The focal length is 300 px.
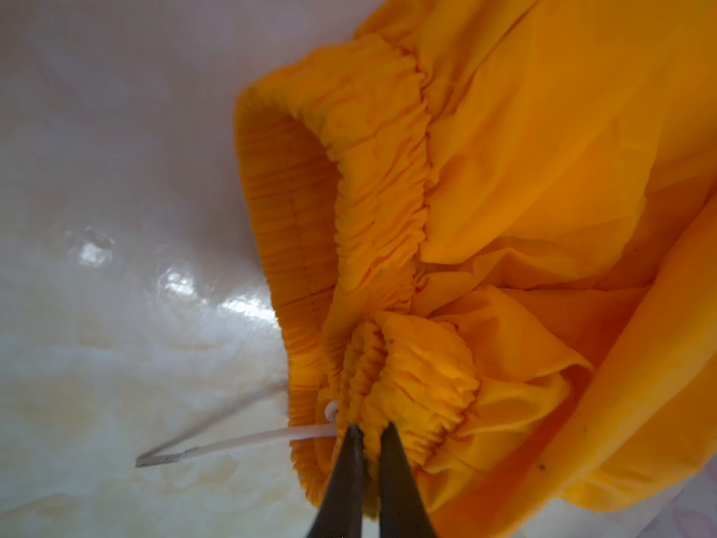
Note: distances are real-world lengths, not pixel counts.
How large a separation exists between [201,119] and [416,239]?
0.247ft

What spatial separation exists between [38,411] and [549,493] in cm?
18.2

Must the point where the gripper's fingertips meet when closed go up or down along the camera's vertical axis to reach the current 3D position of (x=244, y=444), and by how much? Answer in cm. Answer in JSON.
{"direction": "down", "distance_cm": 2.6}

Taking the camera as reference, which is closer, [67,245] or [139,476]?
[67,245]

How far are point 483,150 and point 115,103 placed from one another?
0.11 metres

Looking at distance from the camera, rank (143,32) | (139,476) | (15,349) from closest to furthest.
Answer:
(143,32) → (15,349) → (139,476)

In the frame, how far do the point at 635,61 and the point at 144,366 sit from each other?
21.1 cm

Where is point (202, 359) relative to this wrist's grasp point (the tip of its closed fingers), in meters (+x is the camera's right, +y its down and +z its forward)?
(-0.066, -0.017, 0.030)

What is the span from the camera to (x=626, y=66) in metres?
0.10

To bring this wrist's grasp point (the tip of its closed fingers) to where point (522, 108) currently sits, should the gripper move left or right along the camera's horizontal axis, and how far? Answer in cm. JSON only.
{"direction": "right", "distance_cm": 5.1}

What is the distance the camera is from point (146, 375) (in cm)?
12.0

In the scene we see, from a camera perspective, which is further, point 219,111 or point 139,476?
point 139,476

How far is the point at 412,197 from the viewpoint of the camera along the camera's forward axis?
0.310 ft

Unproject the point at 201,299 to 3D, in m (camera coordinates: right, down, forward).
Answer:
(-0.058, 0.011, 0.115)

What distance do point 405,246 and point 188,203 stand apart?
0.237 feet

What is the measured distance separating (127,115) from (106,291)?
2.11 inches

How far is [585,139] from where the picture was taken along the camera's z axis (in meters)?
0.11

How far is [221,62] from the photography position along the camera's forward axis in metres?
0.09

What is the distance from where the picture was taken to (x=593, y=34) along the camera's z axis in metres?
0.10

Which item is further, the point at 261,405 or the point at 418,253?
the point at 261,405

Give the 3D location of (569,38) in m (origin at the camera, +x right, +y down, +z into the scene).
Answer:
(0.070, -0.072, 0.097)

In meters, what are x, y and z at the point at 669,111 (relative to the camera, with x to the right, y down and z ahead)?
(0.127, -0.060, 0.117)

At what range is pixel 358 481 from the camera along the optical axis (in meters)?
0.07

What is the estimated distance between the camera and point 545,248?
0.409 feet

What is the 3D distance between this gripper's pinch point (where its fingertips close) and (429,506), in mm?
31

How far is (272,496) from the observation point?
6.66 inches

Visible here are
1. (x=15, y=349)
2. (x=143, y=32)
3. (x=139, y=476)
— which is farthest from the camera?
(x=139, y=476)
